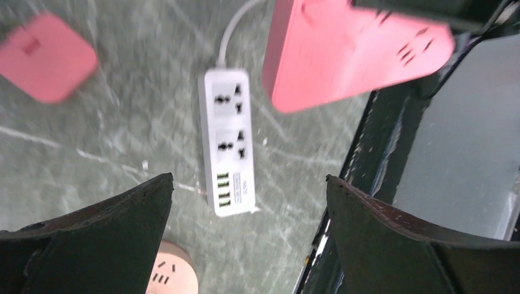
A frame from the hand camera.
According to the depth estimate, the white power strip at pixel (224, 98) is 0.279 m from the camera.
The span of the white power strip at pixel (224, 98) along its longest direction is 0.159 m.
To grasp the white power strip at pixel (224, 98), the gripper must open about 0.053 m.
